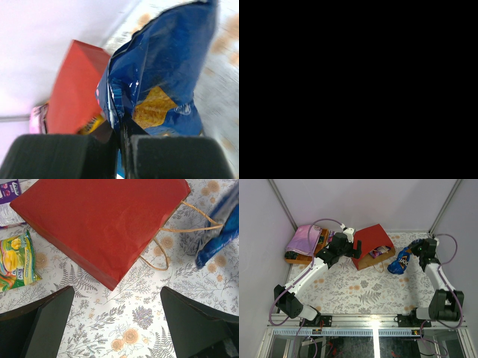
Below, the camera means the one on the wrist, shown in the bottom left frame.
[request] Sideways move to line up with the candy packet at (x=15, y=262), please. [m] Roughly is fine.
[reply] 0.25 left
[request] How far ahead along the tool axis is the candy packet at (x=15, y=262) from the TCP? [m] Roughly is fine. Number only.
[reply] 0.15
